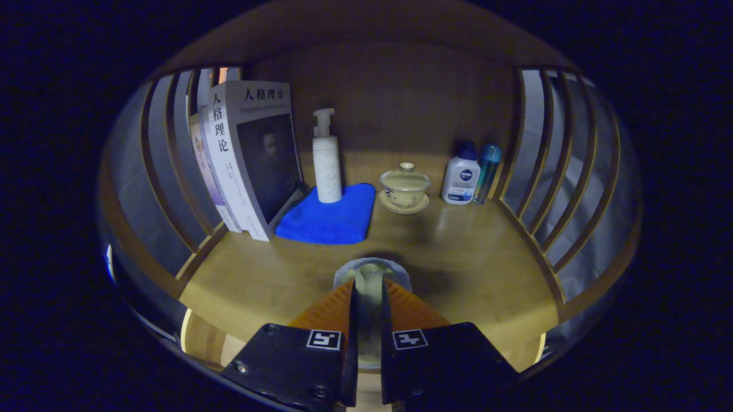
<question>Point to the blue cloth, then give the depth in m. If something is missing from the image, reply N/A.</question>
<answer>[332, 220], 0.25 m</answer>
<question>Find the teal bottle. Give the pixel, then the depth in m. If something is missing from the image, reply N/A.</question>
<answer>[487, 171], 0.29 m</answer>
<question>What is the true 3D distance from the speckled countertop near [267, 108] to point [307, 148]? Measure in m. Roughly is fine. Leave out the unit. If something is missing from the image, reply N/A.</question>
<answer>N/A</answer>
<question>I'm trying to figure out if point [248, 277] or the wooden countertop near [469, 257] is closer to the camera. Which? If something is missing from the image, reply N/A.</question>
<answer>point [248, 277]</answer>
